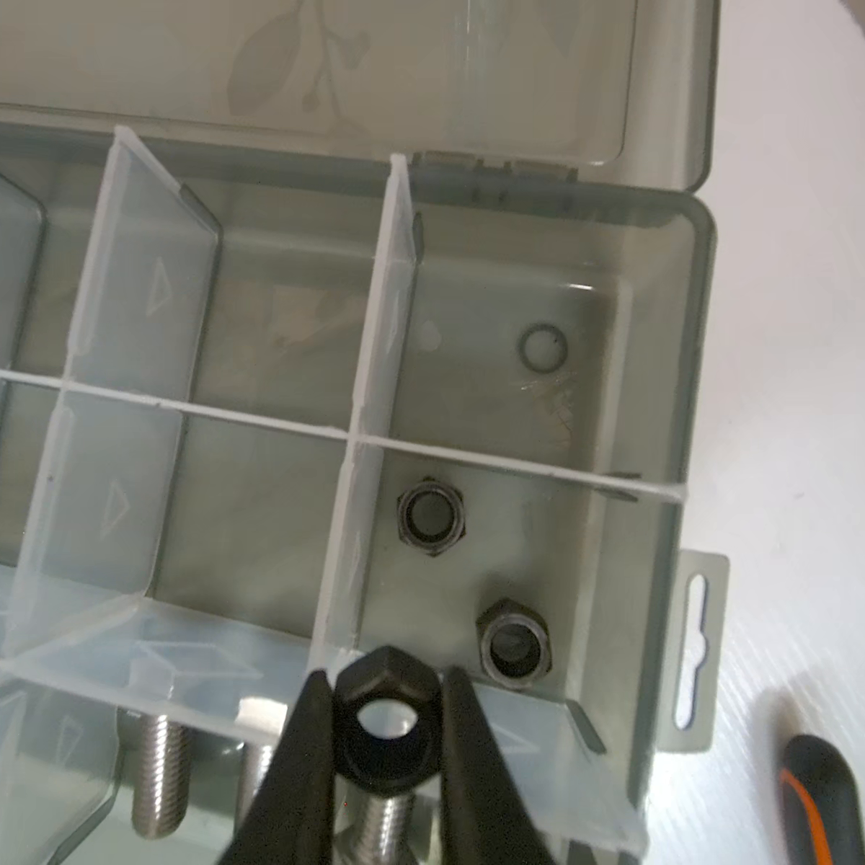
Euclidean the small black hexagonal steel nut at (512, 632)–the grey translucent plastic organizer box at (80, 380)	136 millimetres
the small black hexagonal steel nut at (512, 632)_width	20 millimetres
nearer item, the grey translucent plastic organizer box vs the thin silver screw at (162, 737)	the grey translucent plastic organizer box
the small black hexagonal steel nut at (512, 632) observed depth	146 millimetres
